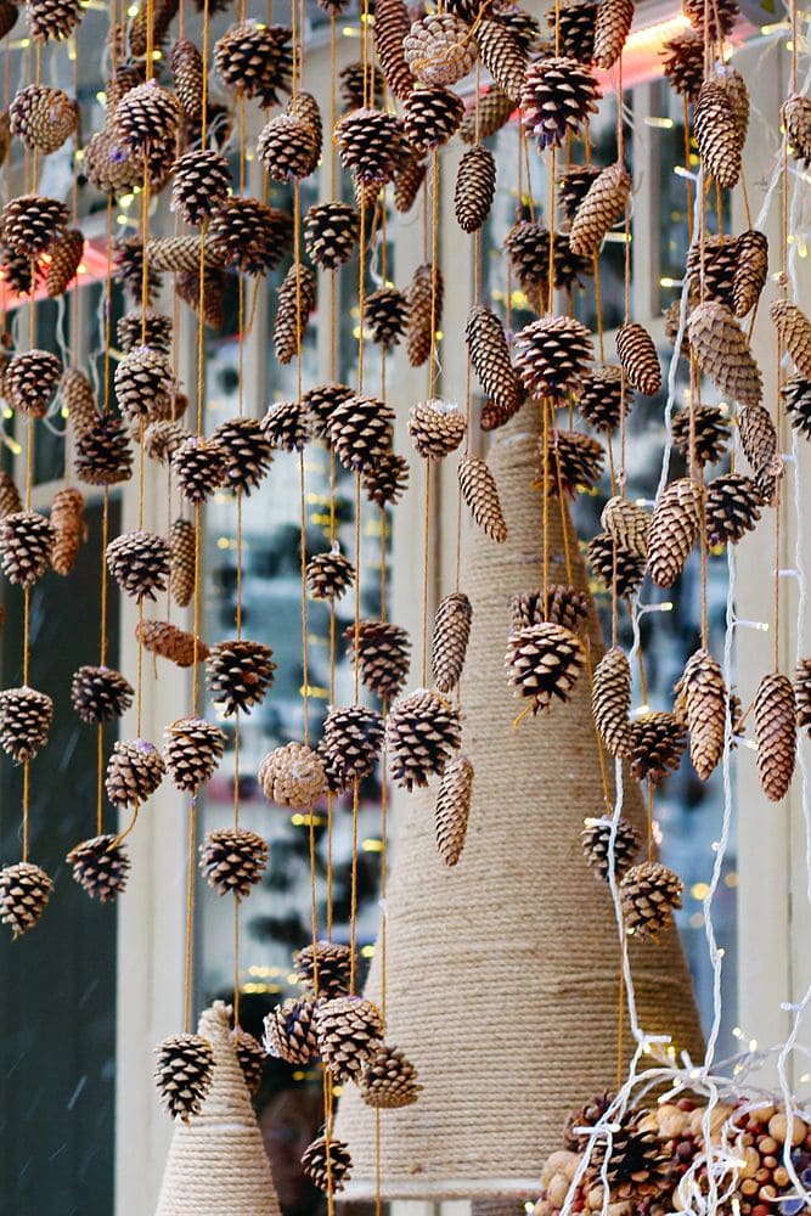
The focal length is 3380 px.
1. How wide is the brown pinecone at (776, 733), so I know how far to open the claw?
0.03 m.
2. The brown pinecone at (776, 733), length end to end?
0.09 m.
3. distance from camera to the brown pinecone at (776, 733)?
2.42 m.
